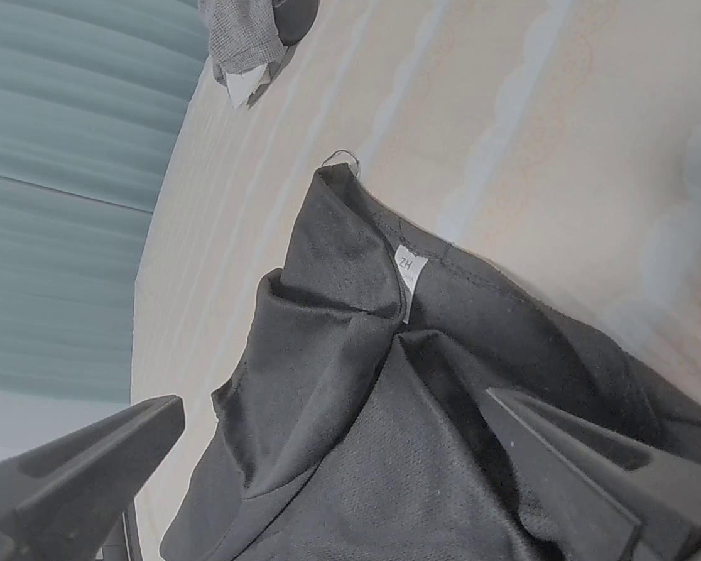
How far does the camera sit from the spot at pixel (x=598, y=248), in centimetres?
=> 8.7 centimetres
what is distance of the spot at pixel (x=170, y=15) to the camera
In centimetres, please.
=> 97.0 centimetres
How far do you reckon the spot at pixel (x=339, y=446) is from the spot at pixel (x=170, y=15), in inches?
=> 63.9 inches
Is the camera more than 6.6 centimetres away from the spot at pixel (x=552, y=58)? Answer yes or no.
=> yes
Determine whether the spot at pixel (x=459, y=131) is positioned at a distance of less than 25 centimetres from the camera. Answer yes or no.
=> yes
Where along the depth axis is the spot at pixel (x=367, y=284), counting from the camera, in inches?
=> 6.3 inches
